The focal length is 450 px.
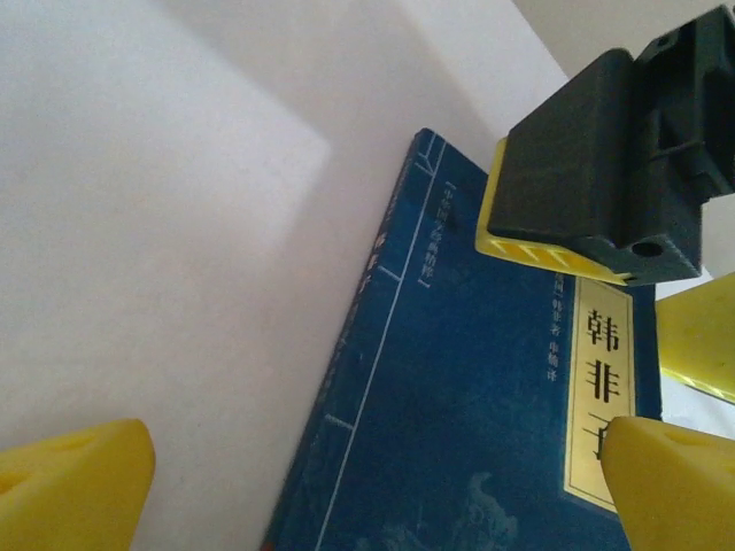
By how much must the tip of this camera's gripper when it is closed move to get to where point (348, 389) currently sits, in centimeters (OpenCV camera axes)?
(-0.7, -0.4, 2.9)

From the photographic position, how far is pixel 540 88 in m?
0.26

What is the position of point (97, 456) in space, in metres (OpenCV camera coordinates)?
(-0.047, 0.032, 0.078)

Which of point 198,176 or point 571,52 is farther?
point 571,52

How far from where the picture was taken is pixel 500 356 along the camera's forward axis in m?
0.16

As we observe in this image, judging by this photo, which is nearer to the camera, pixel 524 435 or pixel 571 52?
pixel 524 435

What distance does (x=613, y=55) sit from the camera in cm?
12.1

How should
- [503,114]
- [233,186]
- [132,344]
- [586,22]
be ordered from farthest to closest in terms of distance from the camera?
[586,22], [503,114], [233,186], [132,344]

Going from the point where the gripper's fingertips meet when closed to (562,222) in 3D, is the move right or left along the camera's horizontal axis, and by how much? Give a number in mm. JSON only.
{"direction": "right", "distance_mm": 46}

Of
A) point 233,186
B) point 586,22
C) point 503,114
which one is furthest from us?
point 586,22

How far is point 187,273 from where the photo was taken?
0.12m

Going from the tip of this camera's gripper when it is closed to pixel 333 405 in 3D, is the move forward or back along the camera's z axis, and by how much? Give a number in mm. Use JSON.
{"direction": "forward", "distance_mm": 26}

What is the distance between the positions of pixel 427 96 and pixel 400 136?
33 millimetres

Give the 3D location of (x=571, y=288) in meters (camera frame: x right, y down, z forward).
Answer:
(0.086, 0.006, 0.191)

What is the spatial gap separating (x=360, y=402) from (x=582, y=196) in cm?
7.7

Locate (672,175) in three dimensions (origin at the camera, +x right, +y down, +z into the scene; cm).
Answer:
(6.8, -2.2, 10.0)

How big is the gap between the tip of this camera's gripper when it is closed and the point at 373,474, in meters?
0.03

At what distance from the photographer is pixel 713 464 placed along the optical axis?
0.228ft

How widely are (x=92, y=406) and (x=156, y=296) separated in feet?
0.09

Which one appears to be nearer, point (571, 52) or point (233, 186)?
point (233, 186)

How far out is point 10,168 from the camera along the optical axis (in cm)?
10.3

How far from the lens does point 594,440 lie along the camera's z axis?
6.49 inches

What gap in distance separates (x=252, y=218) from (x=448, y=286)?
68mm

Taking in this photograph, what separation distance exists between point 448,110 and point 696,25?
105mm

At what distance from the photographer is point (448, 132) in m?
0.20

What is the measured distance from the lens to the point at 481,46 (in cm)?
24.1

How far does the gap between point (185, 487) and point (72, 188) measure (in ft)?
0.25
